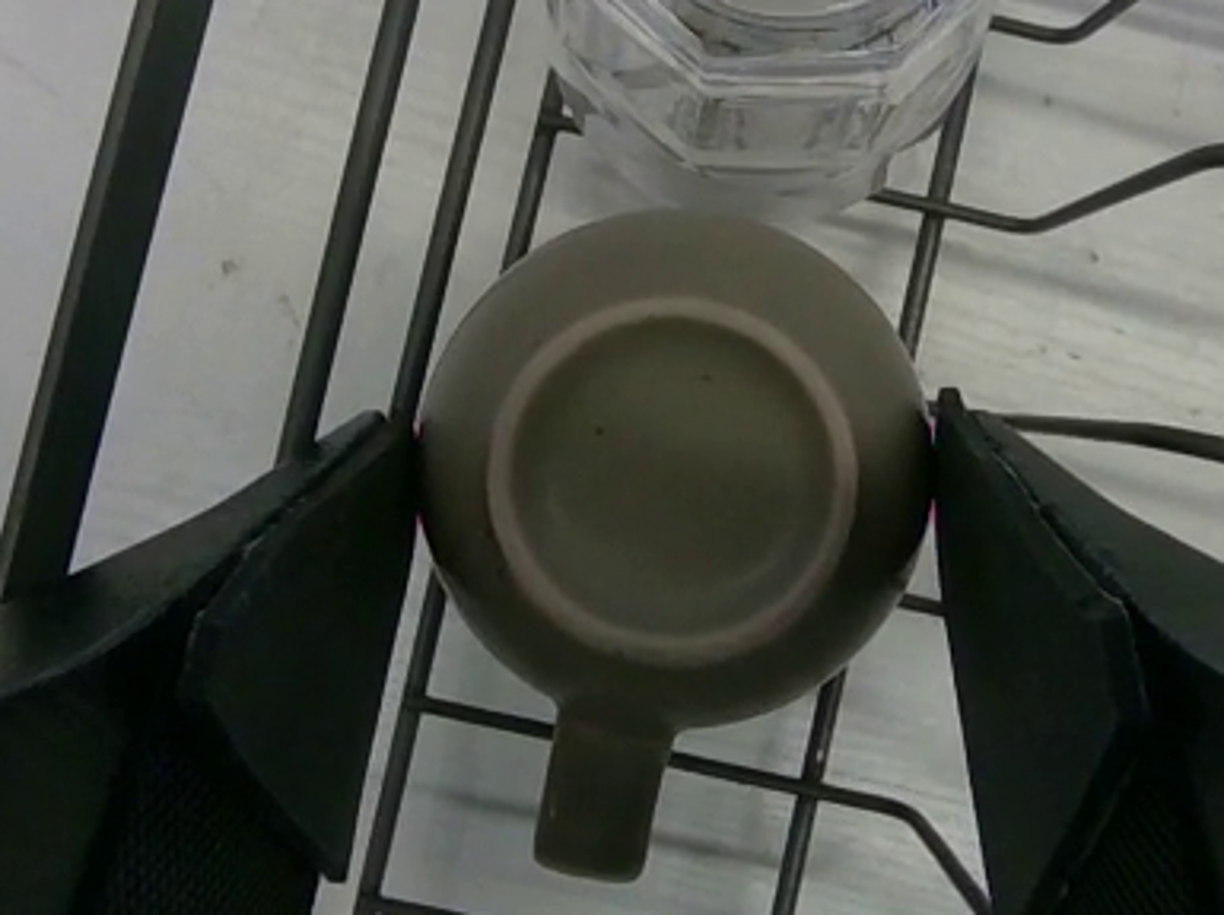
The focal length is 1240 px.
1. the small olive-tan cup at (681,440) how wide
5.6 cm
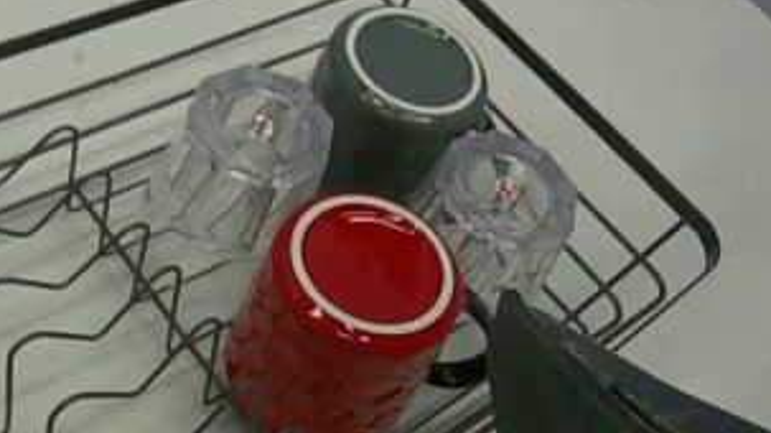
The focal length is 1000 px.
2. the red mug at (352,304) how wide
11.2 cm
